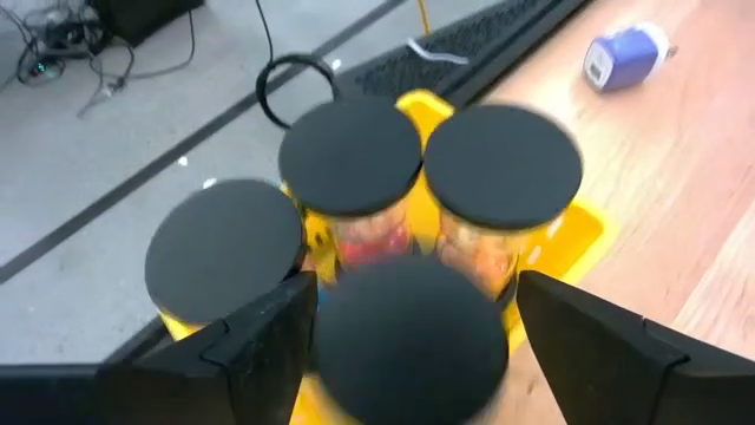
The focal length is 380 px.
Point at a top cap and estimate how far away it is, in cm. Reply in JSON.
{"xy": [349, 157], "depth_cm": 11.8}
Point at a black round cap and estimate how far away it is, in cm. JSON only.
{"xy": [501, 155], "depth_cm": 11.2}
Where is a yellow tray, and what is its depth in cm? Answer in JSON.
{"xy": [570, 243], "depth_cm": 15.6}
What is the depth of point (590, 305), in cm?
8.1
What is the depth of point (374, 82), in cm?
67.9
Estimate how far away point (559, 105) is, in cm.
25.2
